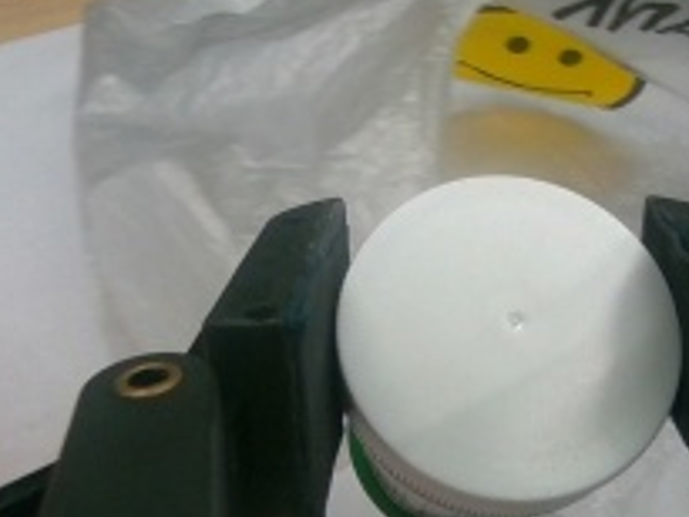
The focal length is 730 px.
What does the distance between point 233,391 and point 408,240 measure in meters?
0.03

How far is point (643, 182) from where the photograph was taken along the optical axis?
0.37 m

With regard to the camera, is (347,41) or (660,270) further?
(347,41)

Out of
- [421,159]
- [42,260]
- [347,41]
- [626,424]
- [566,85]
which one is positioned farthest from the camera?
[566,85]

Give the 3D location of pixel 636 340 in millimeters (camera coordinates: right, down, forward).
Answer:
(38, 11, 90)

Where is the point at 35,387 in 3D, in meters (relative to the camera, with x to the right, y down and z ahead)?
(-0.102, 0.044, 0.260)

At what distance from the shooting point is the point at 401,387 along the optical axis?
9.0 cm

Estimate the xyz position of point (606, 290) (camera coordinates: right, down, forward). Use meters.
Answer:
(0.035, 0.004, 0.093)

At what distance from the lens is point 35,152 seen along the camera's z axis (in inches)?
13.95

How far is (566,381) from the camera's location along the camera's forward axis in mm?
88

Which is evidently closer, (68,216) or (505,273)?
(505,273)

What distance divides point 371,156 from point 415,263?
0.11 meters

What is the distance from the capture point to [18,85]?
0.39 metres

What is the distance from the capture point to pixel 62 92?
1.280 feet

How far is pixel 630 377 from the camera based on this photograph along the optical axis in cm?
8.7

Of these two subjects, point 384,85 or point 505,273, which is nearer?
point 505,273

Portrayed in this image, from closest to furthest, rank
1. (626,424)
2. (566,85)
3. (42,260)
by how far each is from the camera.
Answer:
(626,424) → (42,260) → (566,85)

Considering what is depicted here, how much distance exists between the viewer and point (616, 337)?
3.55 inches

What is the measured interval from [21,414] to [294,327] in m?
0.20

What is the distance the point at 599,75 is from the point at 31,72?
0.951ft

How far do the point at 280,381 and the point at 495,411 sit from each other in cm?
2.7

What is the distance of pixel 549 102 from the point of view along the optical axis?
1.357 feet
